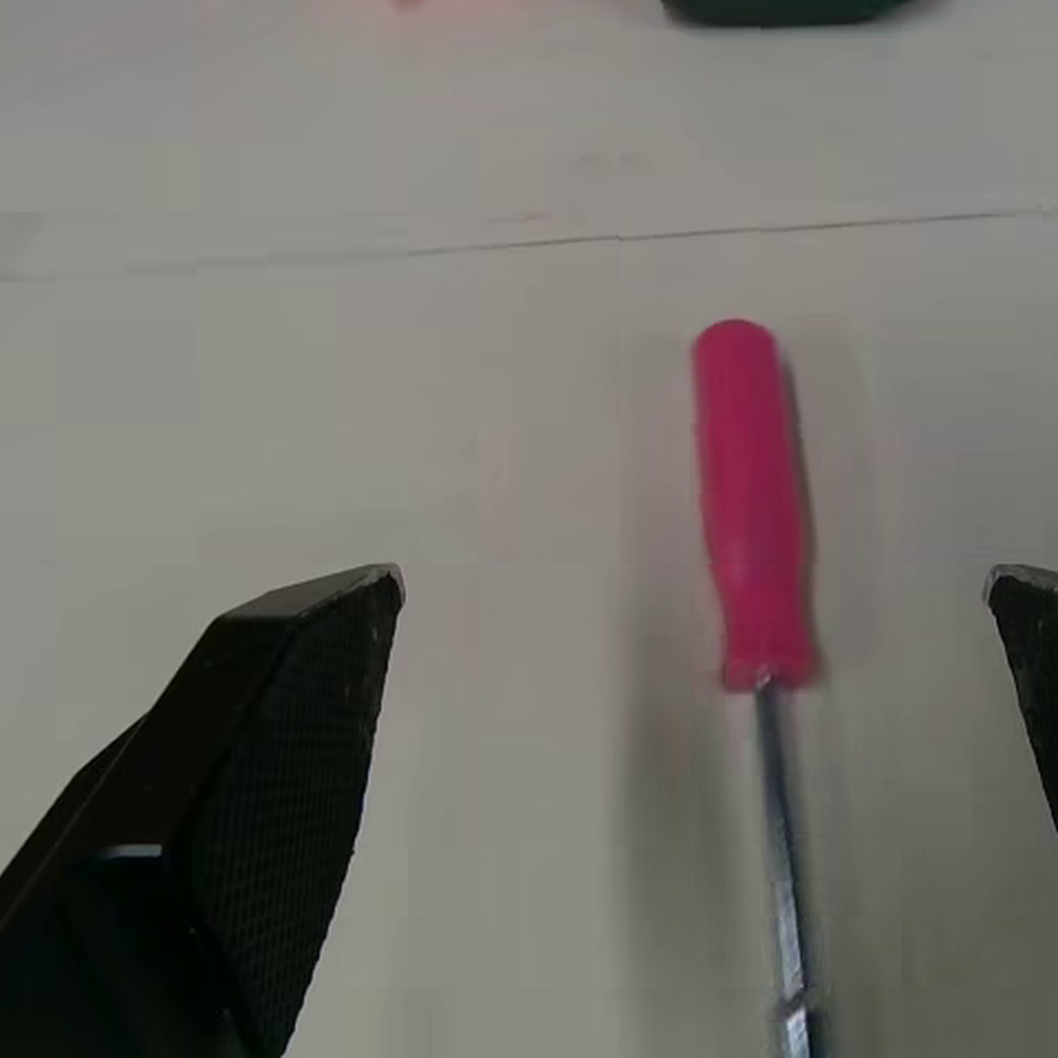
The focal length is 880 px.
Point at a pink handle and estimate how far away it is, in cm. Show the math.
Location: (754, 523)
Edge pixels: (704, 508), (799, 499)
Span in pixels = sqrt((799 - 704)^2 + (508 - 499)^2) = 95 px
Actual span ≈ 2.1 cm
Distance = focal length * actual span / span in pixels = 880 * 2.1 / 95 = 19.5 cm
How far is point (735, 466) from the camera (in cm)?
19.6
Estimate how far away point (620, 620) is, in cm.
18.9
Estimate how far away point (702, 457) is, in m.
0.204
